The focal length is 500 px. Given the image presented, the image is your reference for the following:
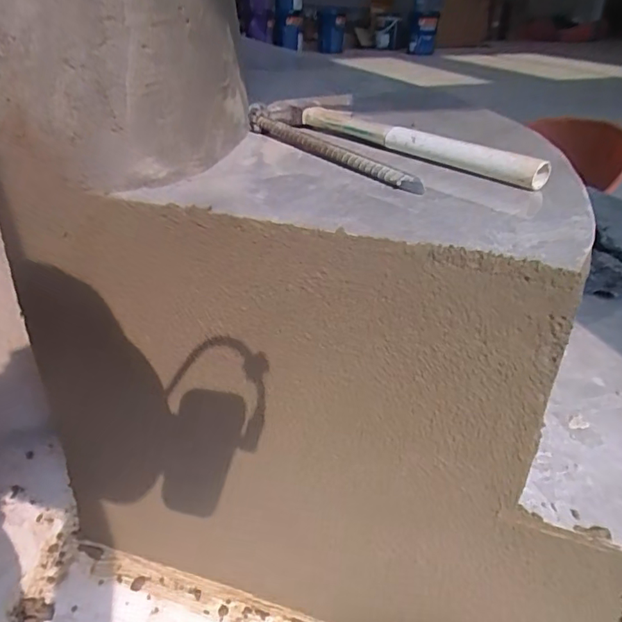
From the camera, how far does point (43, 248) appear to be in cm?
35.0

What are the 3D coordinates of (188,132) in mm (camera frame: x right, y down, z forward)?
(-86, -125, 351)

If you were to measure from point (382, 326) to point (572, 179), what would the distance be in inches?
7.55

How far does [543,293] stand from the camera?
0.802 feet

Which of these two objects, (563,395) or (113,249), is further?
(563,395)

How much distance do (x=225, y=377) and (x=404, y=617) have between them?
0.265 m

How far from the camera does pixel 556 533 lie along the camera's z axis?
0.315m

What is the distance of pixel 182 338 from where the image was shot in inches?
13.75

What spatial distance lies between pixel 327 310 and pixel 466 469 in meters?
0.135

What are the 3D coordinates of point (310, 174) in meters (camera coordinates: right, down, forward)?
(0.000, -0.102, 0.371)

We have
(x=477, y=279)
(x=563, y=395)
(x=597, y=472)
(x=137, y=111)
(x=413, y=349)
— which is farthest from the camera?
(x=563, y=395)

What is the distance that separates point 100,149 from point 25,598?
430mm

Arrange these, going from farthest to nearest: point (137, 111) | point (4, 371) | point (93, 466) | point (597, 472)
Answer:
point (4, 371) > point (93, 466) > point (597, 472) > point (137, 111)

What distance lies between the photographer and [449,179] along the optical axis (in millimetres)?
380

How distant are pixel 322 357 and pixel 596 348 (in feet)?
1.009

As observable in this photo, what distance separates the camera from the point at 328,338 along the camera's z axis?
1.001 ft

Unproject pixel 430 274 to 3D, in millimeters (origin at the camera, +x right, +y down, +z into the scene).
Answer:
(62, -19, 261)

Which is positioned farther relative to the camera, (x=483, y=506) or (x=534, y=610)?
(x=534, y=610)

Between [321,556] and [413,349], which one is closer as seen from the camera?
[413,349]

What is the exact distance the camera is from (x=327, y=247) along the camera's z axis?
0.275m

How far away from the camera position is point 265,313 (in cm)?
31.3

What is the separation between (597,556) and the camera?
31.1cm

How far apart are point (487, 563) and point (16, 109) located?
0.439 metres
